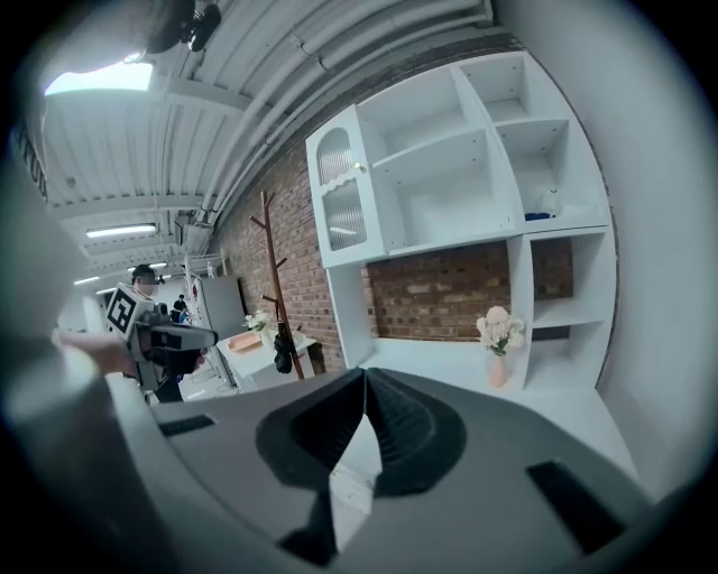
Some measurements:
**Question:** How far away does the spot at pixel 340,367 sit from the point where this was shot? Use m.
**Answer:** 1.26

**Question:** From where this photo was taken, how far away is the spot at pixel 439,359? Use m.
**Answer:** 0.73

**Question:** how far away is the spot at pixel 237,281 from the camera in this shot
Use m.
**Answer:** 2.10

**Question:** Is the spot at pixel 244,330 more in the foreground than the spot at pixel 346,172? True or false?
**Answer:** False.

